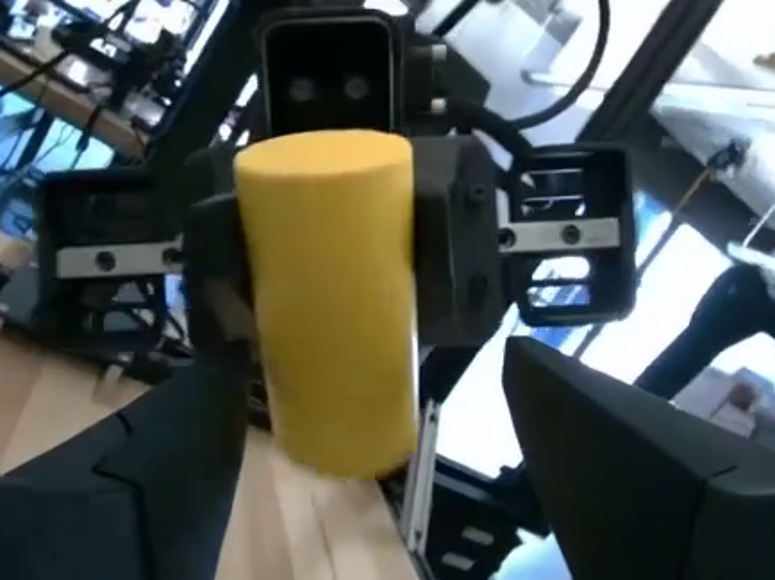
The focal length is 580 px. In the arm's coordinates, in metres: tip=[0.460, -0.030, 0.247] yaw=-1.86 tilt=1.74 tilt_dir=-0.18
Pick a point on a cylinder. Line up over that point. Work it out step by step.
Cylinder: at (325, 300)
Spot straight below the gripper: (377, 365)
Offset right in the picture ≈ -0.016 m
Offset up in the picture ≈ -0.013 m, after correcting for the viewing angle (in raw pixels, the point is above the landing spot)
Picture right, in the arm's axes = (cos(yaw), sin(yaw)) = (cos(-1.86), sin(-1.86)) = (-0.285, -0.958)
Picture up, in the arm's axes = (-sin(yaw), cos(yaw)) = (0.958, -0.285)
Move = offset right × picture right + offset up × picture up = -0.016 × (-0.285, -0.958) + (-0.013) × (0.958, -0.285) = (-0.008, 0.019) m
Goal = tip + move = (0.460, -0.030) + (-0.008, 0.019) = (0.452, -0.011) m
Length of the move = √((-0.008)² + 0.019²) = 0.021 m
Lined up to begin with (within 0.02 m)? 0.021 ≥ 0.02, so no
